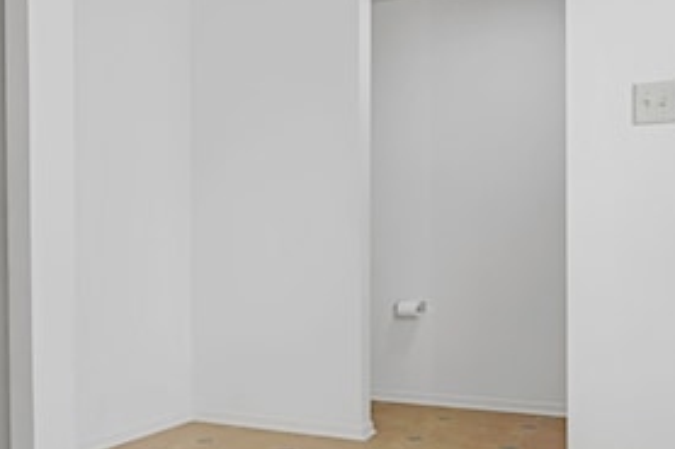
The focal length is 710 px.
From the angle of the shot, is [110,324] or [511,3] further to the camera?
[511,3]

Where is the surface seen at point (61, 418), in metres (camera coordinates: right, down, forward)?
(-1.02, 0.72, 2.58)

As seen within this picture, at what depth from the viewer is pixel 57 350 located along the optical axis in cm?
258

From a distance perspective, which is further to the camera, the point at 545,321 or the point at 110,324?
the point at 545,321

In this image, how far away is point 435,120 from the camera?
14.0 feet

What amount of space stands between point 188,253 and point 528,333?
6.42 ft

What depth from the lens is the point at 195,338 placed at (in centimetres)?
384

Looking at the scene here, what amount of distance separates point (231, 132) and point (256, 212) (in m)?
0.45

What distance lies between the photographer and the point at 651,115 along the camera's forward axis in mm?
2256

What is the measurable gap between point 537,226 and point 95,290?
2.37 metres

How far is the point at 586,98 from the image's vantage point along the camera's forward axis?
2350mm

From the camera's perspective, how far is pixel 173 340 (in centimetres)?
371

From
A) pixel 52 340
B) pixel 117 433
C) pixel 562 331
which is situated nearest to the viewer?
pixel 52 340

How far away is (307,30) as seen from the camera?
11.9ft

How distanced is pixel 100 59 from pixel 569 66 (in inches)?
83.1

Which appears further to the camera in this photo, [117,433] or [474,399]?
[474,399]

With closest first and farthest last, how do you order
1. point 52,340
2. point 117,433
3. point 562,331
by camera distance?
1. point 52,340
2. point 117,433
3. point 562,331

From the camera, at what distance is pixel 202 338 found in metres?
3.82

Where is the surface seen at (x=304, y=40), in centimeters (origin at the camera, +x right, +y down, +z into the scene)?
(-17, -92, 362)

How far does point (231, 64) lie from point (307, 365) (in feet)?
5.36

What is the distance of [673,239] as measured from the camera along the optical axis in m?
2.22

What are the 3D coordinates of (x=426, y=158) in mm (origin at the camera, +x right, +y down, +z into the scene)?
(532, -384, 4290)

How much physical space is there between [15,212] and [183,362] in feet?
4.91
